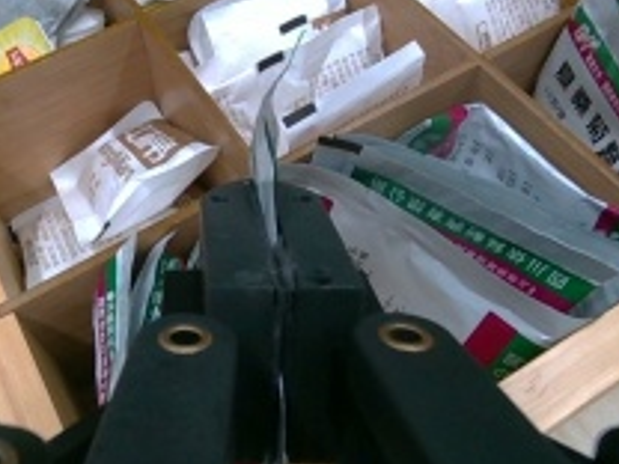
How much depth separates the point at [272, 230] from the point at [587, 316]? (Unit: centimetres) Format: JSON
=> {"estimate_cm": 6.5}
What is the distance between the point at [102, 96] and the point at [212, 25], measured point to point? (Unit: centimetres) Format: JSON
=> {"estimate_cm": 4.3}
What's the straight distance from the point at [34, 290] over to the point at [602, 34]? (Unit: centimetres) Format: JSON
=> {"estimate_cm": 15.6}
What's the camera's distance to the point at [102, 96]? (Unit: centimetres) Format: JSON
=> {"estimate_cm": 20.1}
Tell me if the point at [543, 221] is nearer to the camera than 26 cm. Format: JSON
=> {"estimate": true}
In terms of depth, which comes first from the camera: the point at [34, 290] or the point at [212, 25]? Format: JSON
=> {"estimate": "point at [34, 290]"}
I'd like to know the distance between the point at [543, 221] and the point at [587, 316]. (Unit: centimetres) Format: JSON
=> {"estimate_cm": 2.5}
